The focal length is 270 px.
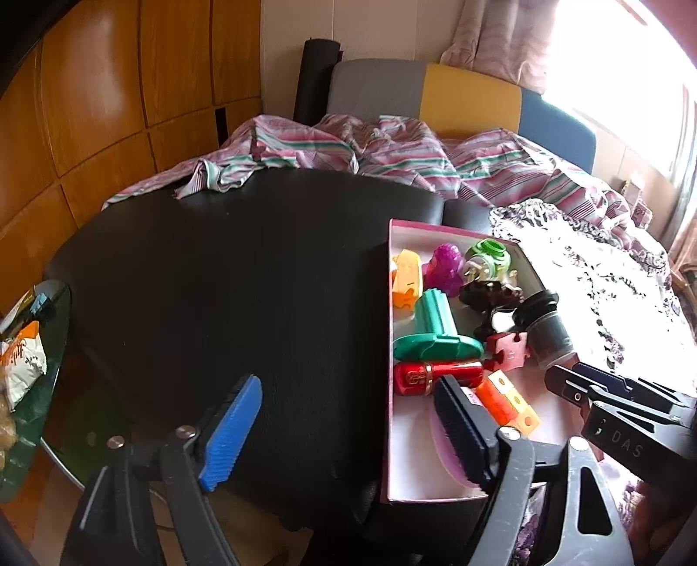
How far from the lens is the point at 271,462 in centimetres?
16.1

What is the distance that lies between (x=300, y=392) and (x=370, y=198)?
36.1 centimetres

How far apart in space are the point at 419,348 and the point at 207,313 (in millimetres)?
210

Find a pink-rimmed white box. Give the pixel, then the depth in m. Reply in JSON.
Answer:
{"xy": [389, 348], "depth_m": 0.194}

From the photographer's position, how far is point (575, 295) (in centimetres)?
29.7

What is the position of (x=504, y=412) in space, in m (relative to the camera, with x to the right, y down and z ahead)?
(0.118, 0.080, 0.162)

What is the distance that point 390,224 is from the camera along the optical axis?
30.9 cm

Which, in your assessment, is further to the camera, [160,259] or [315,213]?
[315,213]

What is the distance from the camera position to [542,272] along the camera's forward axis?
0.324m

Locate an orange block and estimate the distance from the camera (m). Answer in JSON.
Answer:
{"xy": [502, 400], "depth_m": 0.166}

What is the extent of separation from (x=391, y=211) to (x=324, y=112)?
861mm

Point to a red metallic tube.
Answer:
(436,377)

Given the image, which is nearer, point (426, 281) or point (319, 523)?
point (319, 523)

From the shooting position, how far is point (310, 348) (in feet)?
0.756

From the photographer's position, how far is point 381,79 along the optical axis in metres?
0.751

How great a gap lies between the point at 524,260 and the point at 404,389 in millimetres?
254

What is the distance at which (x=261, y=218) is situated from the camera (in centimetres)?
38.7

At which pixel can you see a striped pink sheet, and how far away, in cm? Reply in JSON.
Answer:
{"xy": [392, 148], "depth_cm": 63.4}

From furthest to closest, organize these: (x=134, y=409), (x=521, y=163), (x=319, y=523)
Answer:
1. (x=521, y=163)
2. (x=134, y=409)
3. (x=319, y=523)

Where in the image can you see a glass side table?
(44,392)

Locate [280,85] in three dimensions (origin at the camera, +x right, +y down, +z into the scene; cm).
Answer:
(-34.7, -116.1, 103.4)

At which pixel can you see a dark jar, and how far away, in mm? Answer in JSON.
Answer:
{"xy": [549, 327], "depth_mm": 193}

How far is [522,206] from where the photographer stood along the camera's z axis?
17.14 inches
